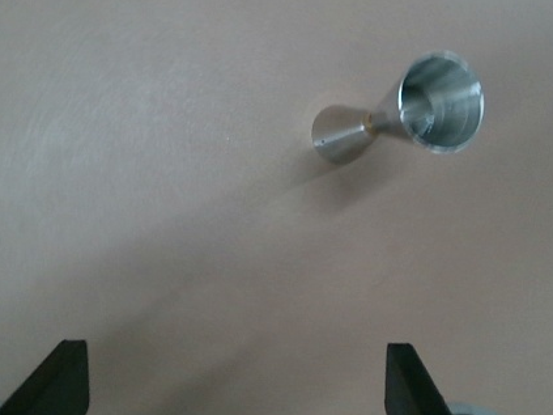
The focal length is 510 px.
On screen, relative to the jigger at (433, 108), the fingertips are lower.
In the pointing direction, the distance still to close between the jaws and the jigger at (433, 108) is 4.6 inches.
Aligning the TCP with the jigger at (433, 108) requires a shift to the right.
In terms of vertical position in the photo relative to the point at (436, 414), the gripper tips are further up.
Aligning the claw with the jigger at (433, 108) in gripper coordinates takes 3.8 inches to the right and 3.2 inches up.
